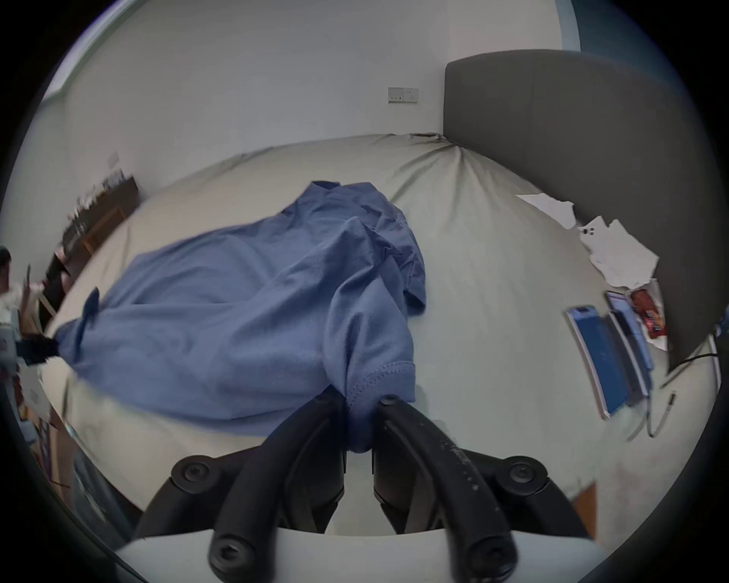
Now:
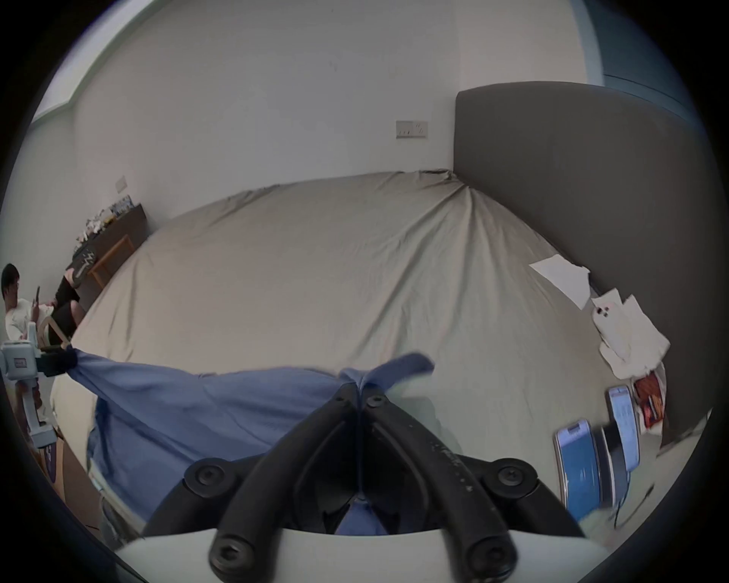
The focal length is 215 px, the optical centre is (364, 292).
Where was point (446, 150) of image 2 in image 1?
[436, 115]
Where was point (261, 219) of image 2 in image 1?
[259, 168]
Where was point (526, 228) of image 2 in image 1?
[511, 174]
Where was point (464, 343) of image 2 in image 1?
[463, 230]
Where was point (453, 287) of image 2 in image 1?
[447, 198]
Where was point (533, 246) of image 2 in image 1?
[519, 185]
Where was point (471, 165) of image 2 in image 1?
[459, 127]
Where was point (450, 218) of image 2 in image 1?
[441, 161]
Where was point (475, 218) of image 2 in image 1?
[464, 162]
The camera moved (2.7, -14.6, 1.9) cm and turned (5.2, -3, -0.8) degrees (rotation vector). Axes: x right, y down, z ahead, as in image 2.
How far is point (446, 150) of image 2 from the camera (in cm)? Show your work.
In image 1: (436, 115)
Lens distortion: too large to triangulate
Depth by eye ≈ 102.4 cm
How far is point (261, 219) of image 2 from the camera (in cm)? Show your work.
In image 1: (259, 168)
Lens distortion: too large to triangulate
Depth by eye ≈ 73.8 cm
